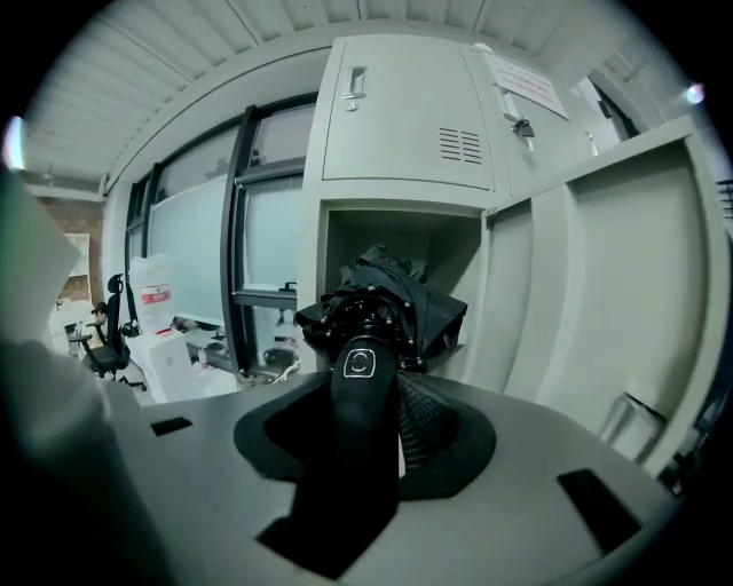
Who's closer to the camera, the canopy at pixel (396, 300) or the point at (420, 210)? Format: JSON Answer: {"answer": "canopy at pixel (396, 300)"}
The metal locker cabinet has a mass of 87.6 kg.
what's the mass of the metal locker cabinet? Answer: The locker cabinet's mass is 87.6 kg.
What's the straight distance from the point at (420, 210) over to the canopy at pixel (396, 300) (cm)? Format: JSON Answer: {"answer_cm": 18.6}
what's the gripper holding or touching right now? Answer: a black umbrella, by its handle
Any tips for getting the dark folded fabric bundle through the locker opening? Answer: Keep the loose folds gathered and move it slowly so nothing snags on the locker frame.
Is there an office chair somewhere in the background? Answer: Yes, there's an office chair off to the left.
